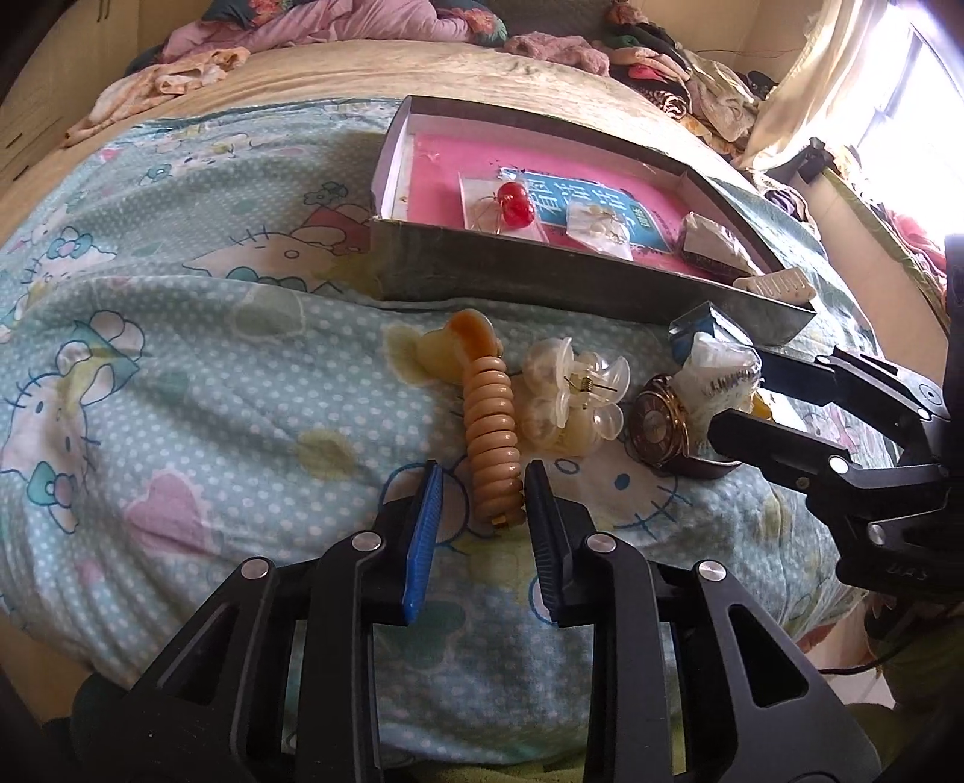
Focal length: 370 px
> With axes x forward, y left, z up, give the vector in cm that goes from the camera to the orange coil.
(12.7, -0.2, -0.1)
